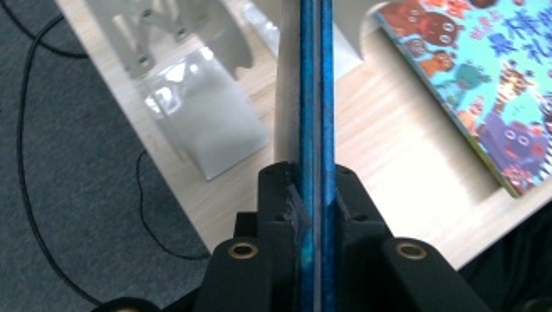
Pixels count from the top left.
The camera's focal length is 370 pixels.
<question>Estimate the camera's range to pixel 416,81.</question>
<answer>44.1 cm</answer>
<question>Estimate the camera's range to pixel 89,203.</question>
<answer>98.7 cm</answer>
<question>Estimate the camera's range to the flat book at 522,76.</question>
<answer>41.5 cm</answer>
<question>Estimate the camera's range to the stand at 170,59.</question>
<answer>41.7 cm</answer>
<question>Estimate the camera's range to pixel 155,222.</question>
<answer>99.4 cm</answer>
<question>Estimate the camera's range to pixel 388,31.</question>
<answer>42.1 cm</answer>
